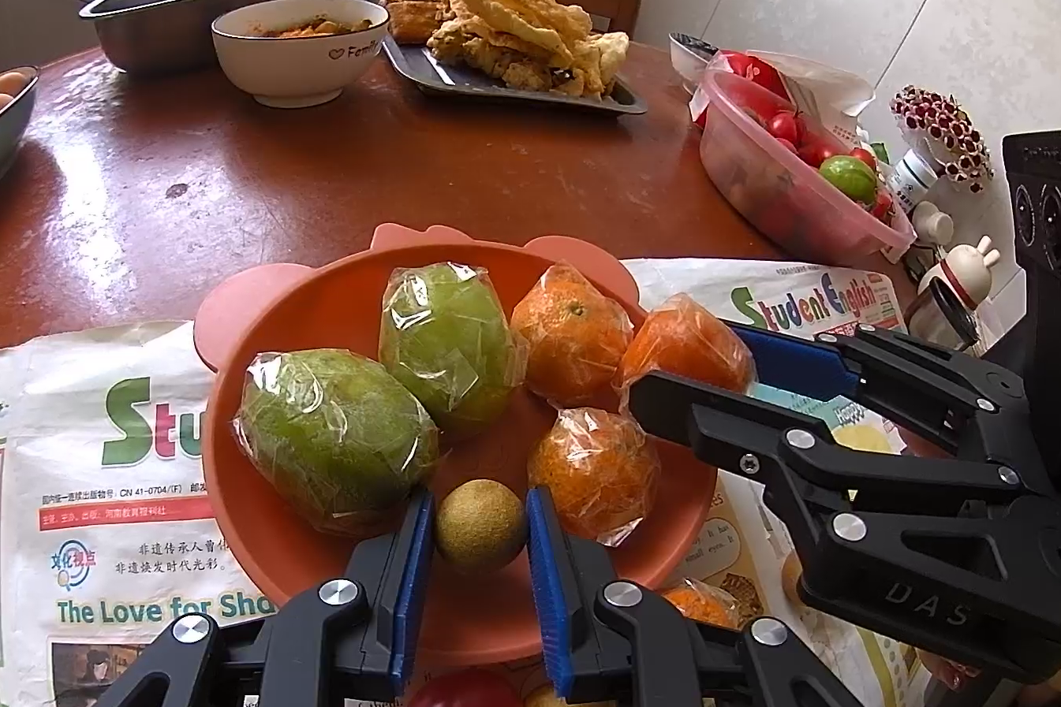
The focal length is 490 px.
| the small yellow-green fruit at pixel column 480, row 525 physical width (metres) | 0.02 |
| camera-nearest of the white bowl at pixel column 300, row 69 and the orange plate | orange plate |
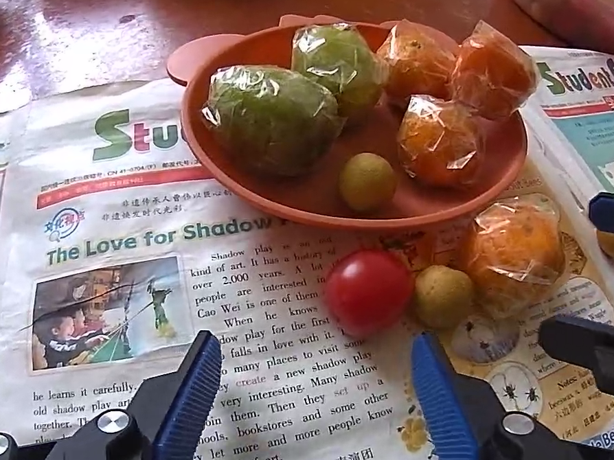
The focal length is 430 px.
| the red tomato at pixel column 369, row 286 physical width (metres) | 0.03 |
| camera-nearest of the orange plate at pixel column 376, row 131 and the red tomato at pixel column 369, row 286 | red tomato |
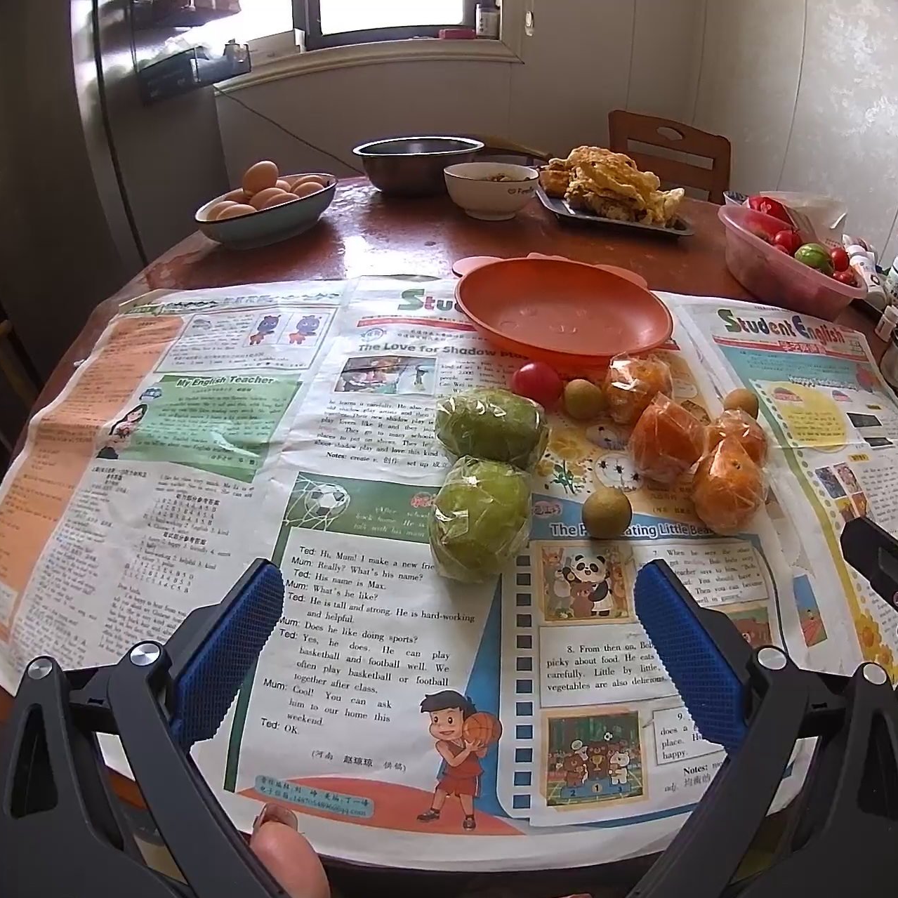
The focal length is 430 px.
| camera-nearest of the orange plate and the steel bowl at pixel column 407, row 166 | orange plate |
